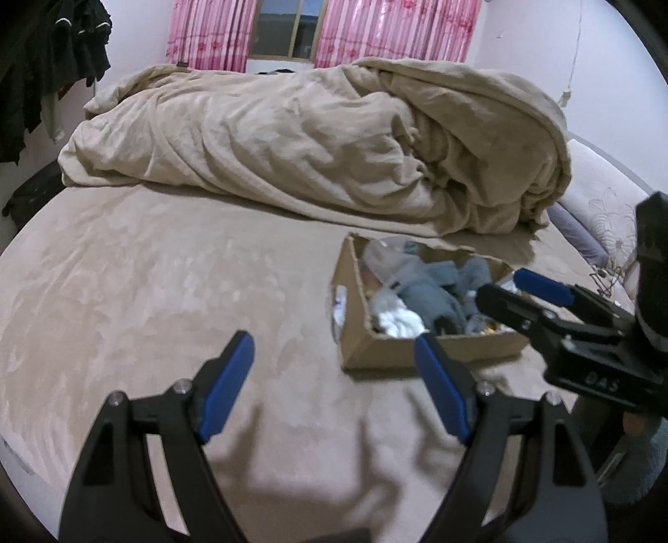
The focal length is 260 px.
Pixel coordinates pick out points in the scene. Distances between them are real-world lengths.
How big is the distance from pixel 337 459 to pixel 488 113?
1.519ft

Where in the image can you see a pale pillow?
(601, 200)

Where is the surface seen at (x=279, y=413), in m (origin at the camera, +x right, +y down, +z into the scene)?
(-0.043, 0.114, 0.179)

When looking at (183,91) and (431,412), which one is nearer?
(431,412)

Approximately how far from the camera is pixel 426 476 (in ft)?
0.52

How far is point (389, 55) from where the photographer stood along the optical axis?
186.7 centimetres

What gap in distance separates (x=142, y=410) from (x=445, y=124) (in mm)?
479

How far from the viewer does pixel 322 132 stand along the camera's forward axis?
13.46 inches

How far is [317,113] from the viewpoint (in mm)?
346

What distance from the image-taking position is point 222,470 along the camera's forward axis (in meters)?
0.13

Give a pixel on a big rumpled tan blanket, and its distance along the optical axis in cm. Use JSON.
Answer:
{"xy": [317, 141], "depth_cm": 35.1}

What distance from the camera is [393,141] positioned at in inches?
14.10

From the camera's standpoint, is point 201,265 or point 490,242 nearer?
point 201,265

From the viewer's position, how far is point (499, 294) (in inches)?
4.78

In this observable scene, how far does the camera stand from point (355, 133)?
334 mm

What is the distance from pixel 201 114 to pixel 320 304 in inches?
14.91

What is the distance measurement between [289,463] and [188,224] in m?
0.33

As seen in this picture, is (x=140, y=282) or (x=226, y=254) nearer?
(x=140, y=282)

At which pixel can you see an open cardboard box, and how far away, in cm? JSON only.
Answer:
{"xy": [380, 353], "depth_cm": 19.3}

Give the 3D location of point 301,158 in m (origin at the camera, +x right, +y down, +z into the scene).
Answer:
(-0.046, -0.166, 0.353)
